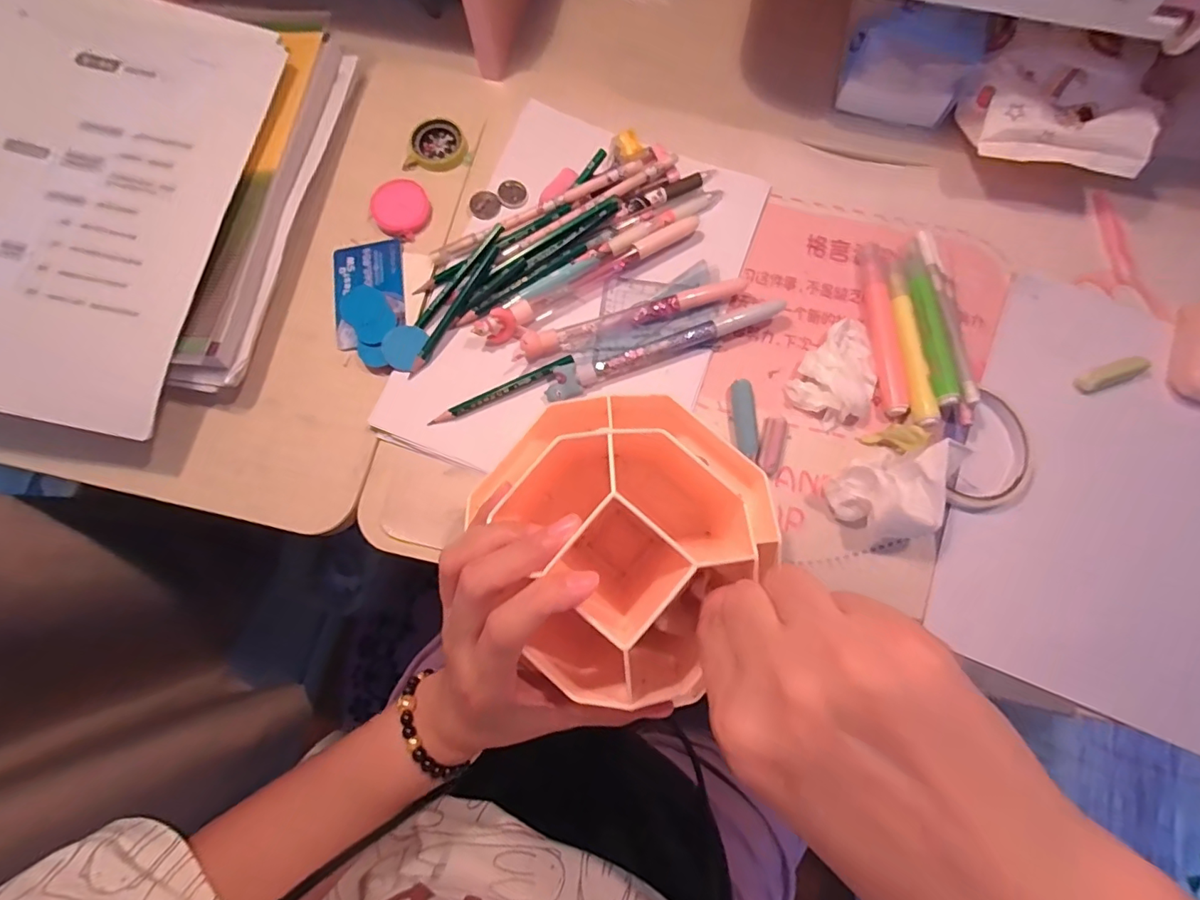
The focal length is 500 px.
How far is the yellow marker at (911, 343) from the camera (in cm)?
36.8
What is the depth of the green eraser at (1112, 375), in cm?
36.6
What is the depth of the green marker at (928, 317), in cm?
37.0
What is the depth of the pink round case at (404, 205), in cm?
40.0
